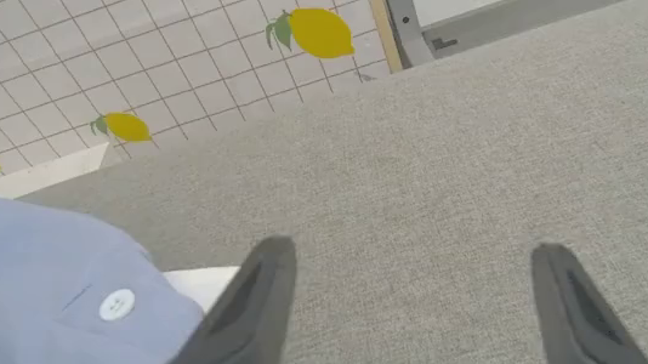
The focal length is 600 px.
measured depth of the point at <568, 11> ... 0.989 m
the point at <55, 134> range from camera ... 0.903 m
the point at <21, 69> depth estimate ... 0.842 m
true distance the point at <472, 212> to the point at <430, 319> ... 0.059 m
sensor-to-point at <430, 319> distance ... 0.222 m
more distant of the point at <472, 212> / the point at <291, 46> ... the point at <291, 46>
